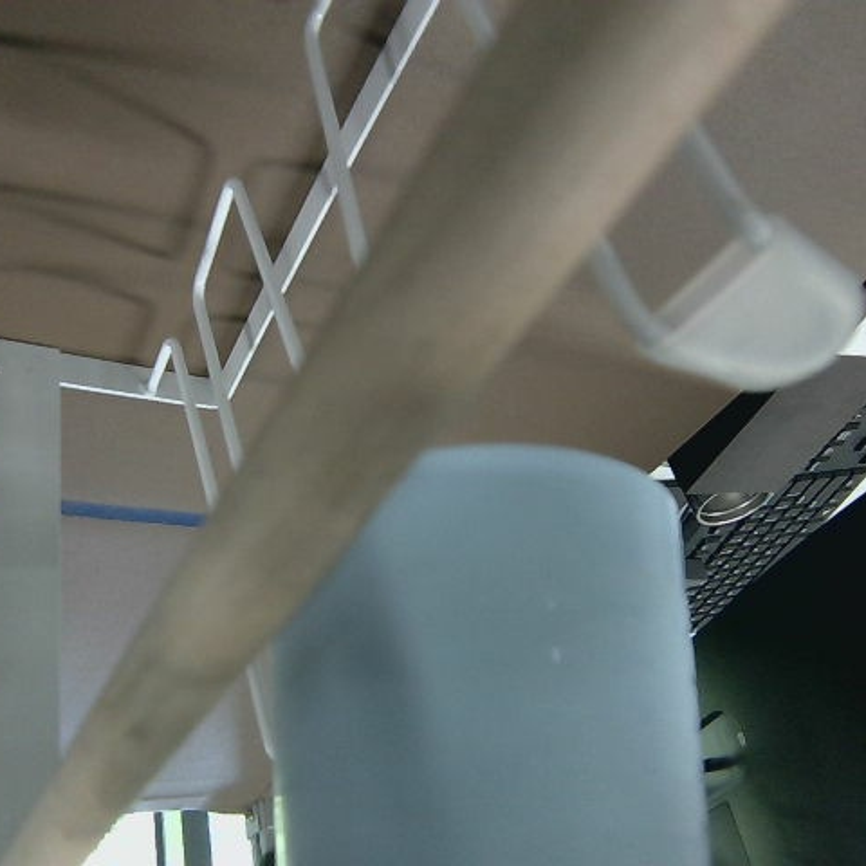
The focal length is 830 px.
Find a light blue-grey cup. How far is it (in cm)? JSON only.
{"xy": [486, 686], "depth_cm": 9.9}
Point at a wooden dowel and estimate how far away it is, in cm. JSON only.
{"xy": [585, 91], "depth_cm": 5.2}
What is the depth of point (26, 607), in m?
0.217
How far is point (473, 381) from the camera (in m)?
0.065
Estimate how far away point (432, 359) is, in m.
0.062
